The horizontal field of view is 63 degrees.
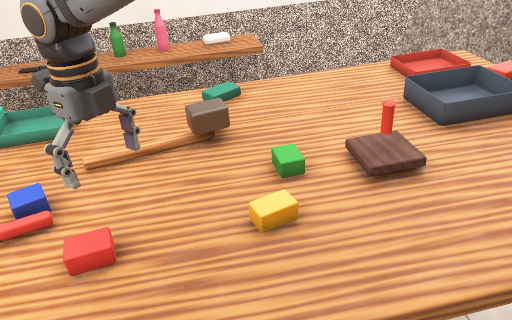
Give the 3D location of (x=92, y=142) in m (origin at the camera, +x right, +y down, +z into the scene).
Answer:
(-0.401, -0.043, 1.030)

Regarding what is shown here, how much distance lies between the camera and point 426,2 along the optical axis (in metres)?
2.796

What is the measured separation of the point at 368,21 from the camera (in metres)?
2.775

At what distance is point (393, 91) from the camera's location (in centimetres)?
116.1

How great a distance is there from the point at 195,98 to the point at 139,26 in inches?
58.84

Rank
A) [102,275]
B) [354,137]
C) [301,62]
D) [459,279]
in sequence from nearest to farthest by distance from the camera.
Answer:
[459,279] → [102,275] → [354,137] → [301,62]

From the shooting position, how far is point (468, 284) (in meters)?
0.591

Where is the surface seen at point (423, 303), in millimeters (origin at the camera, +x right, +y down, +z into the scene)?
(227, 195, 570)

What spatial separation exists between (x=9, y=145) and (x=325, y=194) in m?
0.784

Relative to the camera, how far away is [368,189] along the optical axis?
793 mm

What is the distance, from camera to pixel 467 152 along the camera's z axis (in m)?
0.877

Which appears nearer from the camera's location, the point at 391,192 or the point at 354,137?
the point at 391,192

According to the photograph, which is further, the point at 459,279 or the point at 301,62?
the point at 301,62

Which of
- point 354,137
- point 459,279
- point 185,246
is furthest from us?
point 354,137

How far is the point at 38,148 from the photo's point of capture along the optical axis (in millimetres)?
1023

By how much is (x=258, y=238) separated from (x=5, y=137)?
28.24 inches

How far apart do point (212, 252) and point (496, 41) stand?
317.5 centimetres

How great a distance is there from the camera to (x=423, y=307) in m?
0.565

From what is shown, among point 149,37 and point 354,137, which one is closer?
point 354,137

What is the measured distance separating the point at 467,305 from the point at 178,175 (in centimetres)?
56.9

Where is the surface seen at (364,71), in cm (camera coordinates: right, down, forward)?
(33.7, -27.5, 130.2)

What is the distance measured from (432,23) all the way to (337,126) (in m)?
2.295

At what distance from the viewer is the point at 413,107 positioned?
1070mm
